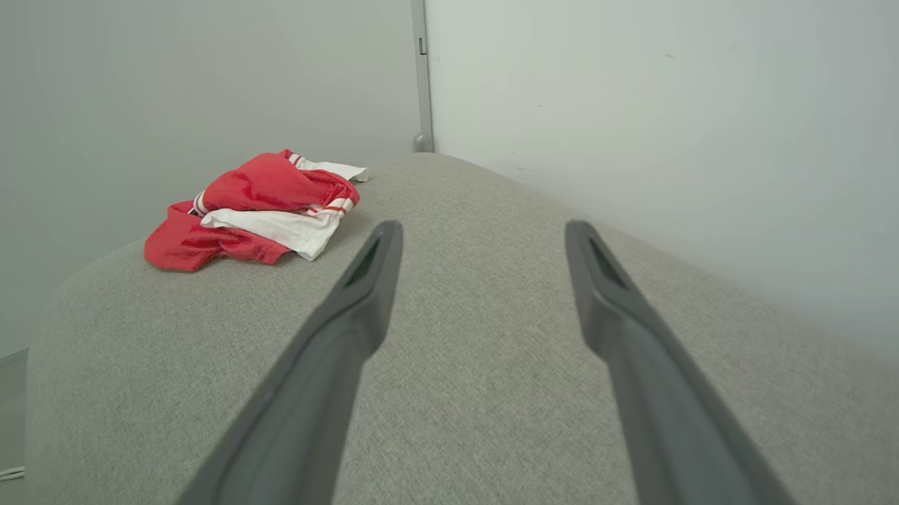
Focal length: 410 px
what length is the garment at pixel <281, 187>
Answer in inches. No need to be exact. Approximately 8 inches.
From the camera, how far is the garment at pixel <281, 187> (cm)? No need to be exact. Roughly 42 centimeters.
